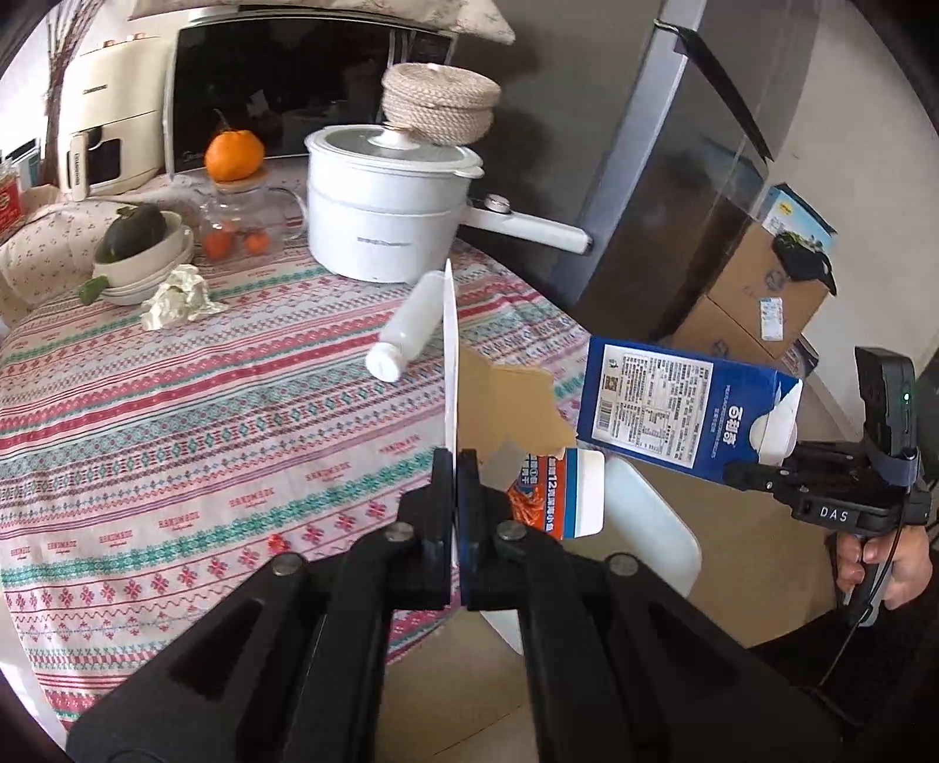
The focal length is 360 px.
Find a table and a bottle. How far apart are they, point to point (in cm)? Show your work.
Table: at (176, 422), depth ≈ 26.3 cm
Bottle: at (411, 323), depth ≈ 38.0 cm
Offset in the image plane ≈ 23.8 cm
Depth offset = 38.0 - 26.3 = 11.7 cm
Distance = sqrt(offset in the image plane^2 + depth offset^2) = sqrt(23.8^2 + 11.7^2) = 26.5 cm
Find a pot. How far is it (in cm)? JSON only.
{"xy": [387, 205], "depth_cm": 37.4}
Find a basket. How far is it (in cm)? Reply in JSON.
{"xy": [437, 103], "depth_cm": 36.0}
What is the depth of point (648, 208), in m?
0.503
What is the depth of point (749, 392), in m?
0.178
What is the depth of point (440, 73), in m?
0.383
